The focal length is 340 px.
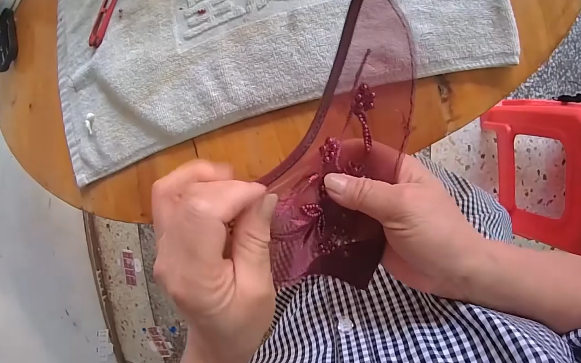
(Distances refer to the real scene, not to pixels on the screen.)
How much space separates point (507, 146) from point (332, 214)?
707 mm

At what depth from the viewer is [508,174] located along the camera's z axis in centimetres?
72.4

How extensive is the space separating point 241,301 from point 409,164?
0.425 ft

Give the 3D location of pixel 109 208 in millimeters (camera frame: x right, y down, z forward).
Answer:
(-188, 22, 310)

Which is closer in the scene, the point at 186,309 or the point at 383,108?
the point at 186,309

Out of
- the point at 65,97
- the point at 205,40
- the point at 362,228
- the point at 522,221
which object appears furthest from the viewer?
the point at 522,221

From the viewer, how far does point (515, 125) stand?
673 mm

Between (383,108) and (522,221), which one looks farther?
(522,221)

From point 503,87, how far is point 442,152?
0.734 metres

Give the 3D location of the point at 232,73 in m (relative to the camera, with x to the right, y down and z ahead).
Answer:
(-0.046, -0.085, 0.251)

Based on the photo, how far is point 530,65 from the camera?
20.2 cm

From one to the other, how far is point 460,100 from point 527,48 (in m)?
0.079

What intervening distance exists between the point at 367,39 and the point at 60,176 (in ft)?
1.141

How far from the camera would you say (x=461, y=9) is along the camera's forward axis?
20.4cm

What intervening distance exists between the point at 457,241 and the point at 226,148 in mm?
188

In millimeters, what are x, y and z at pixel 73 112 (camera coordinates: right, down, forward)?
(-238, -81, 307)

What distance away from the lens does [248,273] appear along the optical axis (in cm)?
16.8

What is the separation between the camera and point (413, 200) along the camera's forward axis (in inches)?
7.01

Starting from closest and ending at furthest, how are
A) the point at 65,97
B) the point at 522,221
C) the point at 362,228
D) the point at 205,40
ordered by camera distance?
the point at 362,228
the point at 205,40
the point at 65,97
the point at 522,221

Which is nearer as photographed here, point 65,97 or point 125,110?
point 125,110

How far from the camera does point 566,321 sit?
0.176m

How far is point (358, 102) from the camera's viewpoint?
20.0cm

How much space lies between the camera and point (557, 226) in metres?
0.515
